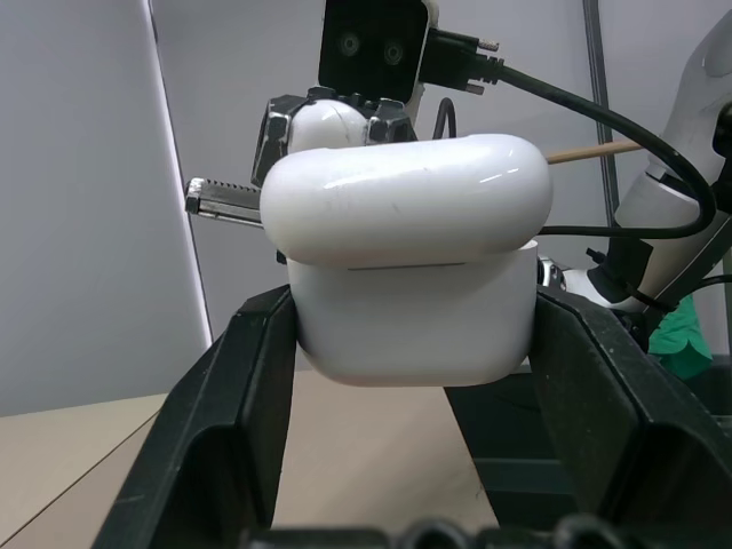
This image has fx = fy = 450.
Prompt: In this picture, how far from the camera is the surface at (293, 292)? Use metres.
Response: 0.091 metres

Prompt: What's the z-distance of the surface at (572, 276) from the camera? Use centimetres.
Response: 34.1 centimetres

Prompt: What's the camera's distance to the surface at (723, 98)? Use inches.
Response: 9.7 inches

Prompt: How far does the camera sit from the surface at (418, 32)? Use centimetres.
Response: 17.2 centimetres

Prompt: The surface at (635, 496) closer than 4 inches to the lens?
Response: yes

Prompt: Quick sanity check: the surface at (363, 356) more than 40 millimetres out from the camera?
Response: yes

